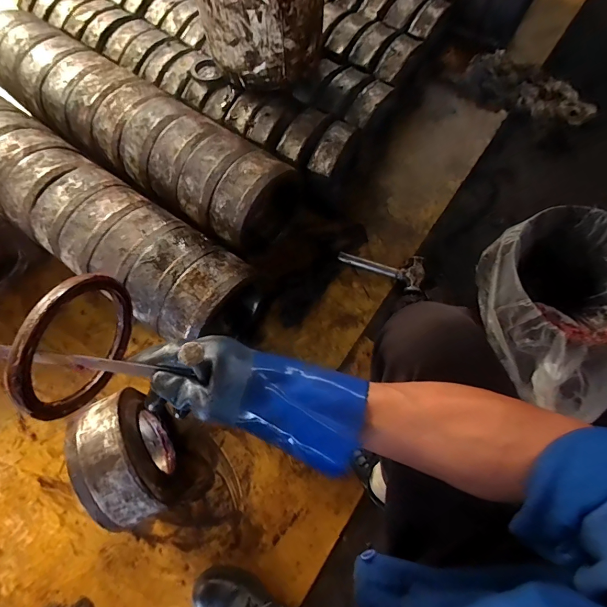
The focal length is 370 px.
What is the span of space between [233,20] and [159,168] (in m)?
0.328

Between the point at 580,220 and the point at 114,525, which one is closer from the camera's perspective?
the point at 114,525

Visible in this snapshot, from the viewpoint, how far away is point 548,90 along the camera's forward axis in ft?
3.508

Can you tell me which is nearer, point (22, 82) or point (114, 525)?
point (114, 525)

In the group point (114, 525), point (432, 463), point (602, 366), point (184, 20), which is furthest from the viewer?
point (184, 20)

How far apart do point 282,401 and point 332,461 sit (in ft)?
0.213

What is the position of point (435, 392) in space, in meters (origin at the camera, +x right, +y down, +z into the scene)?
(0.121, 0.082, 0.344)

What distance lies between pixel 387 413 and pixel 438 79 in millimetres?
1147

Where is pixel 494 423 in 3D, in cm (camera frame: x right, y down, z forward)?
(16.0, 10.0, 31.3)

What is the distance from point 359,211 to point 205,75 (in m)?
0.508

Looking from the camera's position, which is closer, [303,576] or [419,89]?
[303,576]

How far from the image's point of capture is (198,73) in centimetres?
92.9

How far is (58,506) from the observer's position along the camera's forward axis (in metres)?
0.768

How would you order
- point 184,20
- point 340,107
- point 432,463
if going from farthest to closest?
1. point 184,20
2. point 340,107
3. point 432,463

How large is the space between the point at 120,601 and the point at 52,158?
90.1 centimetres

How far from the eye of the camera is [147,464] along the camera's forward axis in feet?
2.026

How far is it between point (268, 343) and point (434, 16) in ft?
2.992

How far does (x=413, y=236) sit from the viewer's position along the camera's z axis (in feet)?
3.184

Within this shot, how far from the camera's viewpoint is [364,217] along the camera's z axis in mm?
979

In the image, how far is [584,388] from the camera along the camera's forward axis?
73.6 centimetres

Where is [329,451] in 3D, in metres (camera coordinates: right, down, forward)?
(0.022, 0.125, 0.317)

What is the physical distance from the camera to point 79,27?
100.6 cm

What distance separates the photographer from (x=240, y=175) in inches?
29.98
